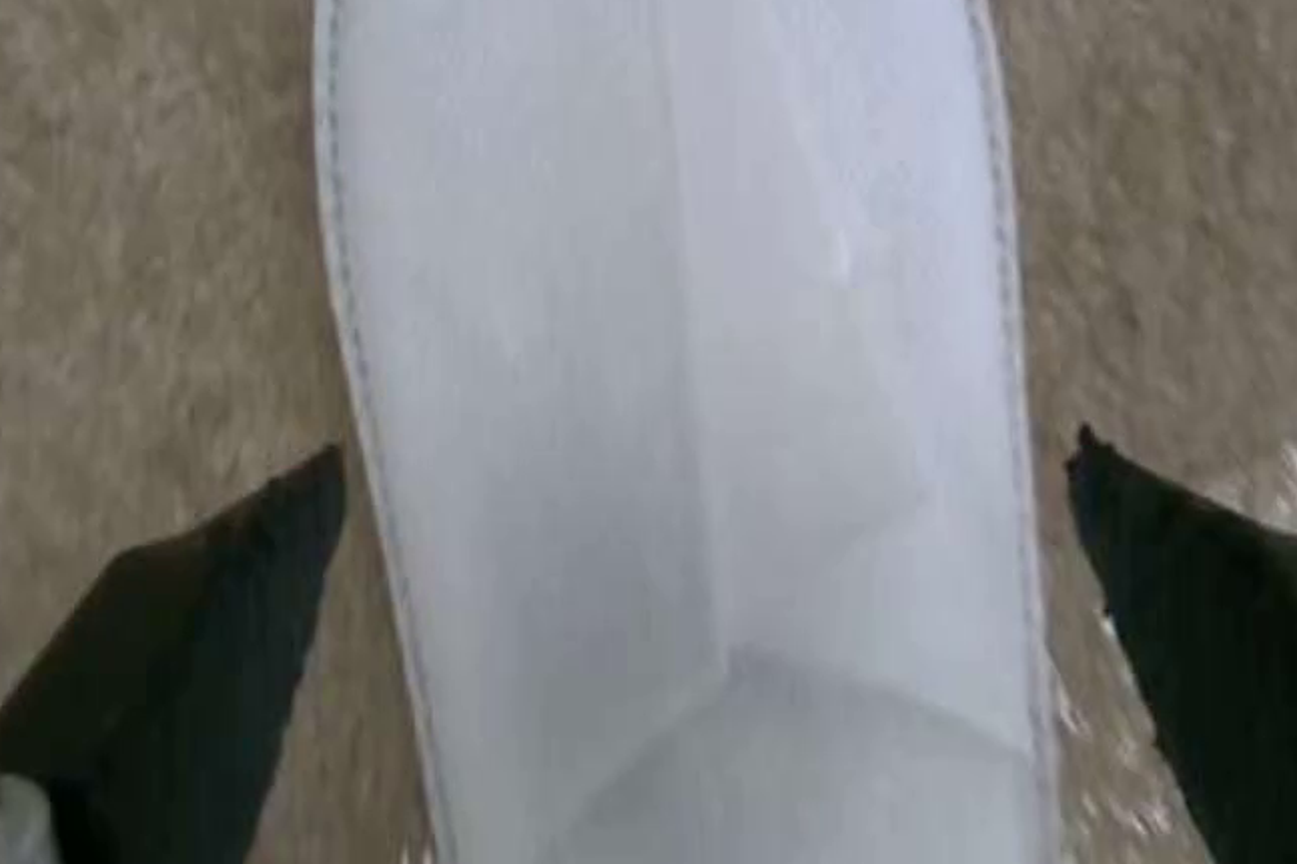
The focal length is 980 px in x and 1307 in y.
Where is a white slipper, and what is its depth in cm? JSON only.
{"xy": [664, 143], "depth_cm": 16.7}
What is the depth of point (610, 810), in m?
0.163
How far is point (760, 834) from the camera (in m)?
0.161
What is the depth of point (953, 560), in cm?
16.5
